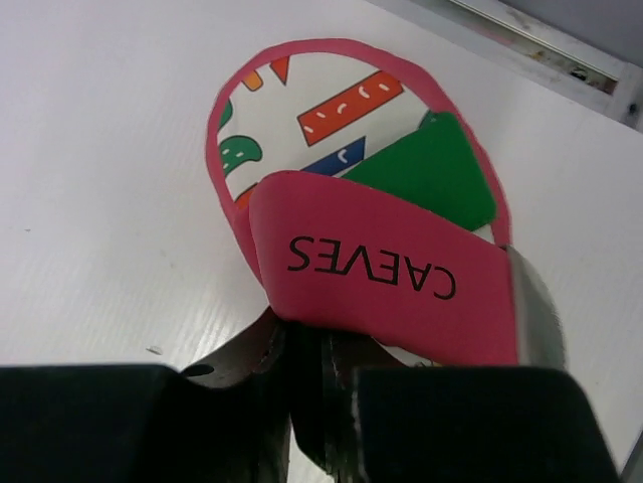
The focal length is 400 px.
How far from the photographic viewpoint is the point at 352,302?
0.348ft

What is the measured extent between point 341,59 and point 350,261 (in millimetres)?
116

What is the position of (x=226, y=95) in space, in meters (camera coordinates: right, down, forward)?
(-0.045, -0.069, 0.182)

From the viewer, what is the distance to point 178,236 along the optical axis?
187 mm

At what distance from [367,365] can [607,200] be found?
7.11 inches

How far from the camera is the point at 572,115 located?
190 mm

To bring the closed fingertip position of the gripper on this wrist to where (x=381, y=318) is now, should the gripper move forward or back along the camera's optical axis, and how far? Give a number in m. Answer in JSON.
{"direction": "back", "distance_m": 0.043}

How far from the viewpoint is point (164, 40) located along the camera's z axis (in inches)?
7.12

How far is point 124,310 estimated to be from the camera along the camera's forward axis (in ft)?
0.617

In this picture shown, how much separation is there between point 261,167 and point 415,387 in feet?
0.526

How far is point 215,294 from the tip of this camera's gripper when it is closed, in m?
0.061

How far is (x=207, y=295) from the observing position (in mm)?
189

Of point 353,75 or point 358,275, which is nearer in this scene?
point 358,275

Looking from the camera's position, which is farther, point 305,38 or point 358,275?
point 305,38

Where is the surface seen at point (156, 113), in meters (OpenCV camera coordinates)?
(-0.077, -0.061, 0.183)

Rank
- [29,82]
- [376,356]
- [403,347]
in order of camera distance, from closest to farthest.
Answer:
[376,356]
[403,347]
[29,82]

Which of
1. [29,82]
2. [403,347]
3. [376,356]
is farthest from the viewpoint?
[29,82]

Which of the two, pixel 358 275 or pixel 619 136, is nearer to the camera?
pixel 358 275

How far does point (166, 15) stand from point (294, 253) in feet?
0.469

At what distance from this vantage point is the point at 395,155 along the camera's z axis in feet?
0.547

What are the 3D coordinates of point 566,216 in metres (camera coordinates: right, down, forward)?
(0.119, -0.013, 0.193)

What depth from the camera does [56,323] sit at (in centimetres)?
18.7

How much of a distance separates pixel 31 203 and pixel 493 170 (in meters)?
0.219

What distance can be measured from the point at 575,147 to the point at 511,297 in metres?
0.110

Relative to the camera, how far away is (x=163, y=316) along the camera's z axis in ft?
0.619

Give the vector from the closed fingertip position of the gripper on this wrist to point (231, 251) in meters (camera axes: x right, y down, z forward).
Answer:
(-0.038, -0.016, 0.039)

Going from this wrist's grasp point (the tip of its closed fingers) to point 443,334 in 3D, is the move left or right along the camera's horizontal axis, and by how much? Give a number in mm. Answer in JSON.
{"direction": "right", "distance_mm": 39}
